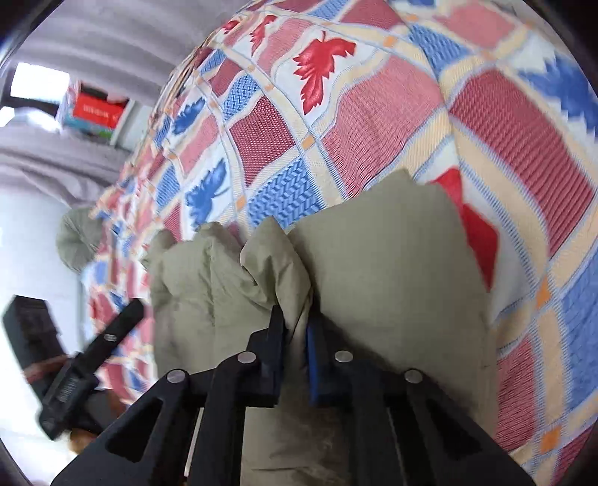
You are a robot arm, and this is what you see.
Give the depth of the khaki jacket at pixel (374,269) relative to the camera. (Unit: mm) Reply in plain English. Around 118 mm.
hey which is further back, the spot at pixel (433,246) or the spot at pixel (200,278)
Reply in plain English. That's the spot at pixel (200,278).
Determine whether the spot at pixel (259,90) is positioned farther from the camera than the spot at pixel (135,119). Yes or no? No
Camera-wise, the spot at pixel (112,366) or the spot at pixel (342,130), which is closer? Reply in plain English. The spot at pixel (342,130) is closer to the camera.
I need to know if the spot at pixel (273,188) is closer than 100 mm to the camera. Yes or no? No
